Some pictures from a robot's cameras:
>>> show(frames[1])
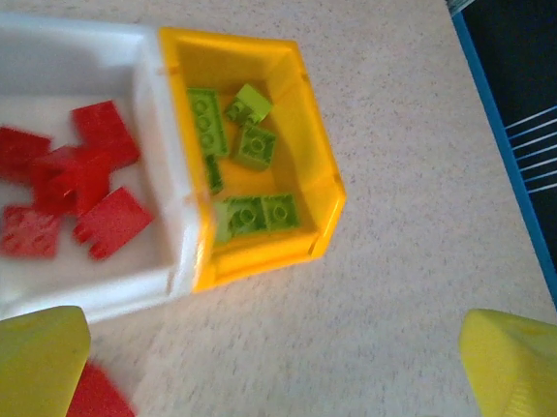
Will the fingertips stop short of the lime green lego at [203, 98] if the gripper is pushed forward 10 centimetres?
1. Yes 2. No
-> 1
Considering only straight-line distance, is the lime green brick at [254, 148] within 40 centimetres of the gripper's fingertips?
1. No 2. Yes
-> 2
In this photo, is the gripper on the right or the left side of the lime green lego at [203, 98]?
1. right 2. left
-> 1
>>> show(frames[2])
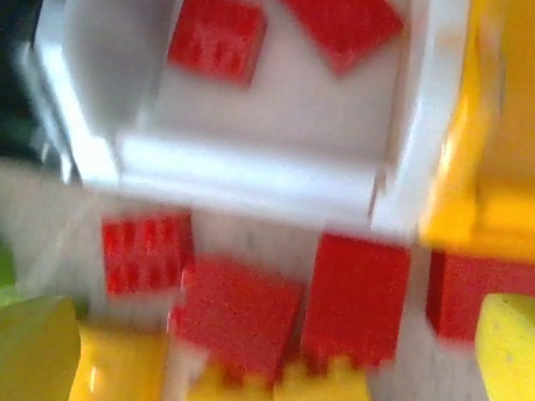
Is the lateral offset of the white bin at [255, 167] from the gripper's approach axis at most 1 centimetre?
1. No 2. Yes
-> 1
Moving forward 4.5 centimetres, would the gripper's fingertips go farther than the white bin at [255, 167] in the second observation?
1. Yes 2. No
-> 2
